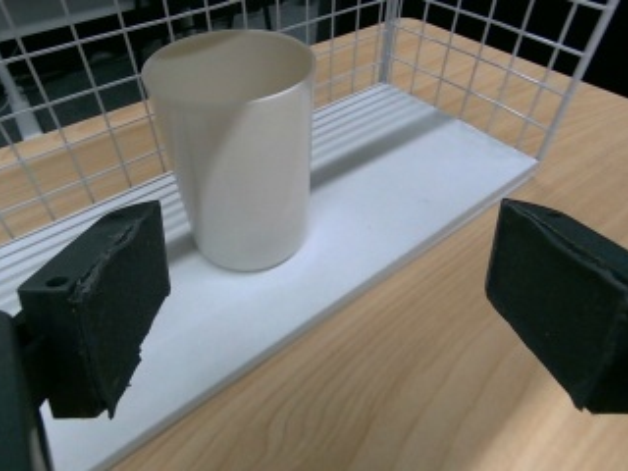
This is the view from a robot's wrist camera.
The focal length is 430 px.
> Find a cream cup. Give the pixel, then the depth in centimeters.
column 234, row 148, 16.8cm
